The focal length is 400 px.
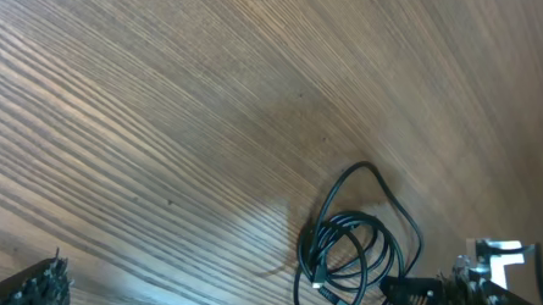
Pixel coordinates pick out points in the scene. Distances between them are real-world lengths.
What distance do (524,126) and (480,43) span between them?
0.198m

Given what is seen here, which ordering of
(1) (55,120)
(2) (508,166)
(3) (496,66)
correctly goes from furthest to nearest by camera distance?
1. (2) (508,166)
2. (3) (496,66)
3. (1) (55,120)

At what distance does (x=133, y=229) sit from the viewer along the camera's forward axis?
1.106ft

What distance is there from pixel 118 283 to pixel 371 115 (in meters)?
0.307

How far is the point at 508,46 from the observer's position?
53.8 centimetres

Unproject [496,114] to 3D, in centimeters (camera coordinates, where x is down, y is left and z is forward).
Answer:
(-5.5, -32.1, 56.9)

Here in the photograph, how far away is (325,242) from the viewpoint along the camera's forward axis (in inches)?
17.84

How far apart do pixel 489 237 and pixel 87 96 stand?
25.70 inches

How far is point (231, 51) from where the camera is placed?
0.335 meters

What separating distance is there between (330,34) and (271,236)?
21.3 centimetres

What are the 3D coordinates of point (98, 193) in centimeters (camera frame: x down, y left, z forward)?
(3.3, 13.8, 31.2)

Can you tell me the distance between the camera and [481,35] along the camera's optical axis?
0.502 m

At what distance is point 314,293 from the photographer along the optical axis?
1.575 feet

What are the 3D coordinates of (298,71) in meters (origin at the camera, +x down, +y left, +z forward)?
(-0.077, -0.025, 0.376)

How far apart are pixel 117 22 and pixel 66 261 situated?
193mm

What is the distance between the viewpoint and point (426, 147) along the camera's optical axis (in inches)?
20.07

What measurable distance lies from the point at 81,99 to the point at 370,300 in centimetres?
44.6

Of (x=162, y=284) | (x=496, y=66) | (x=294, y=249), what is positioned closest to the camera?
(x=162, y=284)

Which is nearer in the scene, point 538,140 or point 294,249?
point 294,249

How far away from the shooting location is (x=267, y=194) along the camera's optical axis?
0.401m

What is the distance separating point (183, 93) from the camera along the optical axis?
32.5 centimetres

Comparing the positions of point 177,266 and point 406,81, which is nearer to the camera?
point 177,266
